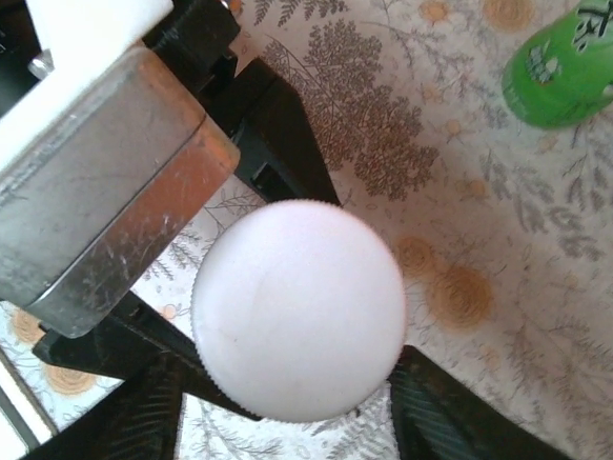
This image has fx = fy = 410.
If the arm must approach the round white cap seen at (299, 295) from the side without crossing over the green bottle seen at (557, 80) in the image, should it come from the right or left?
(A) left (B) right
Answer:
A
Coming at the green bottle seen at (557, 80) from the side nearest the gripper: is that from the right or left in the image?
(A) right (B) left
Answer:
B
Sweeping upward from the bottom border of the picture, would the green bottle seen at (557, 80) be reached after the round white cap seen at (299, 295)?
(A) yes (B) no
Answer:
A
Would an on-camera flash light the green bottle seen at (557, 80) less strongly than the round white cap seen at (299, 295)?
(A) yes (B) no
Answer:
A
